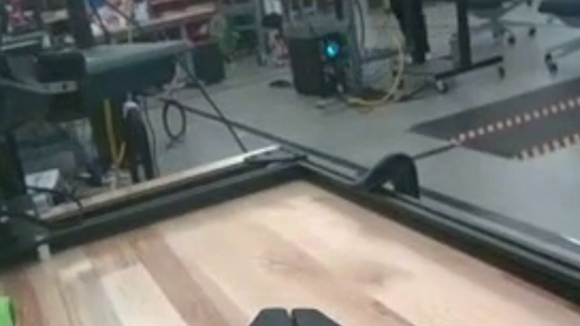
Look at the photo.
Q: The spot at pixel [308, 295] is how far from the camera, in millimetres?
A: 540
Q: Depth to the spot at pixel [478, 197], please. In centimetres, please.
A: 310.5
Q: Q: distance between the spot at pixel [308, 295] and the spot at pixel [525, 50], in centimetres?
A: 546.2
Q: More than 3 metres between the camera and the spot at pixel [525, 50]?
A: yes
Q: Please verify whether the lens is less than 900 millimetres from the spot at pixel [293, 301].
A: yes
